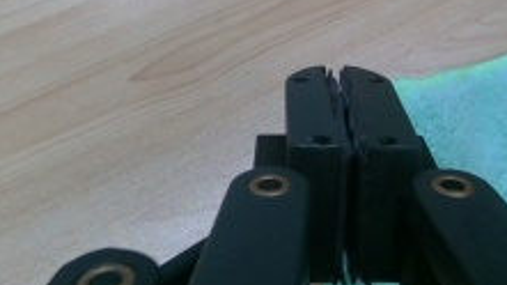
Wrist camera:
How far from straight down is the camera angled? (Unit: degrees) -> 26
